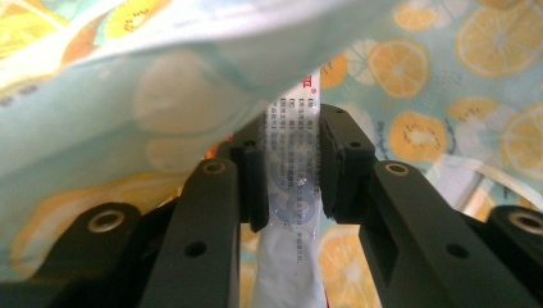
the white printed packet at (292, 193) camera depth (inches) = 3.9
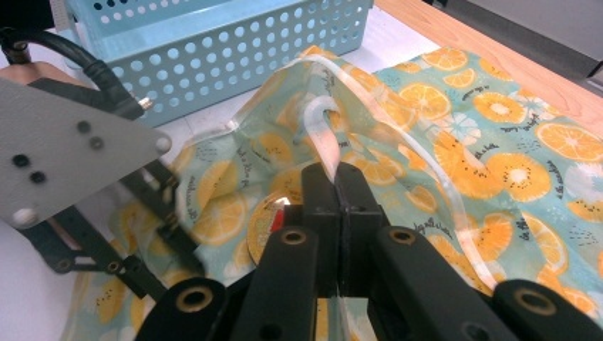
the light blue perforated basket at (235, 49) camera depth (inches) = 10.8
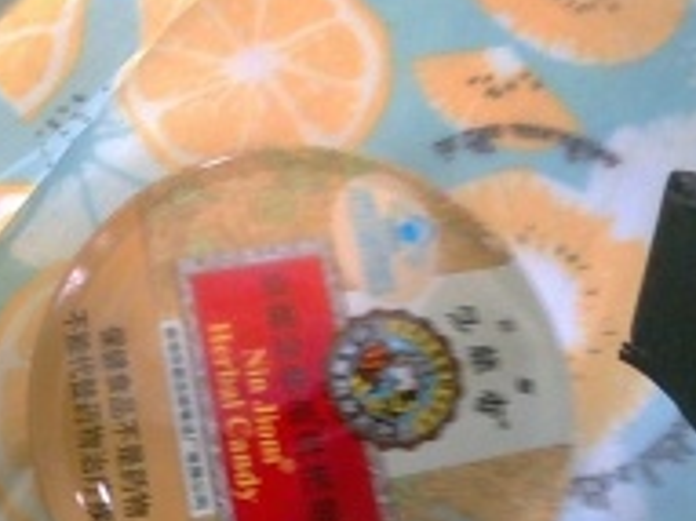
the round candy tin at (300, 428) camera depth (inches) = 3.9
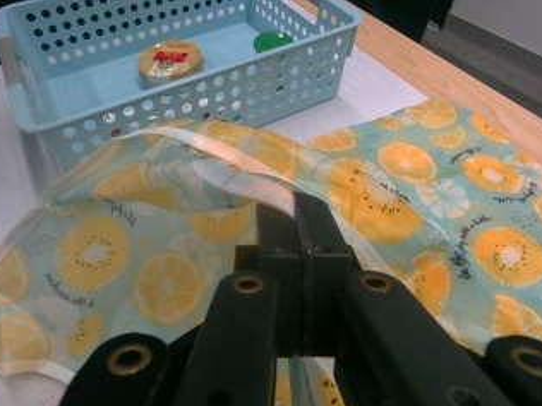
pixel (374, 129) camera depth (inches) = 13.9
